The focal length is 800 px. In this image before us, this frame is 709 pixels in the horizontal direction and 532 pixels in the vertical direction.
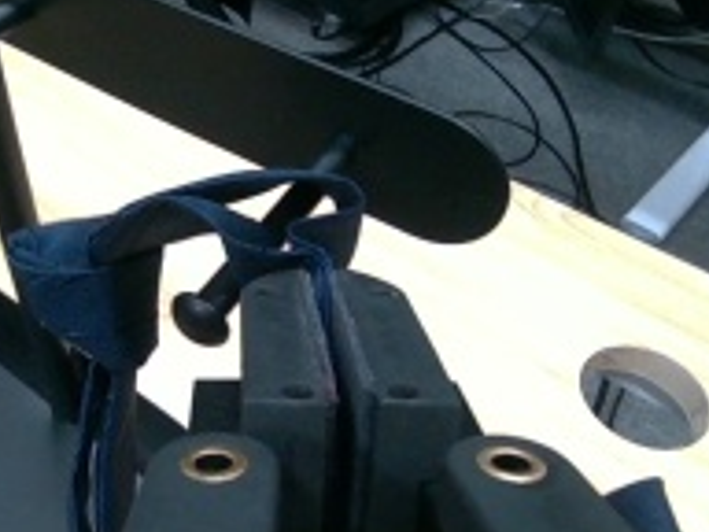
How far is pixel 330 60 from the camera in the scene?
1.67m

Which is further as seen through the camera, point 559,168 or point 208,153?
point 559,168

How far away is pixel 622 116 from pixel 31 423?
1.53 metres

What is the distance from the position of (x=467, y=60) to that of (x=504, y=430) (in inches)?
58.98

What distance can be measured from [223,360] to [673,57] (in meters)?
1.72

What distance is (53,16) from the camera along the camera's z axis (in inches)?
5.50

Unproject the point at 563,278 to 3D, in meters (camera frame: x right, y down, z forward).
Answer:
(0.090, 0.006, 0.369)

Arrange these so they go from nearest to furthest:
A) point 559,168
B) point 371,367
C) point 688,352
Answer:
1. point 371,367
2. point 688,352
3. point 559,168

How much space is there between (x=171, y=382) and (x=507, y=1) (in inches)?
68.86

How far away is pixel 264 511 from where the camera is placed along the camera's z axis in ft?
0.21

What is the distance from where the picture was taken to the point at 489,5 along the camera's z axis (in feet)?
6.14

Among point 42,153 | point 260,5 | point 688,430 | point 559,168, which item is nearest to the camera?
point 688,430

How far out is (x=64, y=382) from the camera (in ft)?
0.87

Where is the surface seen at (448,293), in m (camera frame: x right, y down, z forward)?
(0.039, 0.012, 0.355)

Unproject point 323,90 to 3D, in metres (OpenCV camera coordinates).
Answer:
(-0.005, -0.026, 0.121)

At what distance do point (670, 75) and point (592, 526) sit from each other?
6.045ft

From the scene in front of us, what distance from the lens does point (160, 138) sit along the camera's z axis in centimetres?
40.7

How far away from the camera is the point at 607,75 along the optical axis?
5.679ft

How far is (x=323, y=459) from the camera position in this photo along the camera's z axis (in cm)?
7.9

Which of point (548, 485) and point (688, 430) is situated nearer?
point (548, 485)

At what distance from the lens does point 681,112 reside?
65.60 inches

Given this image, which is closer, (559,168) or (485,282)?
(485,282)
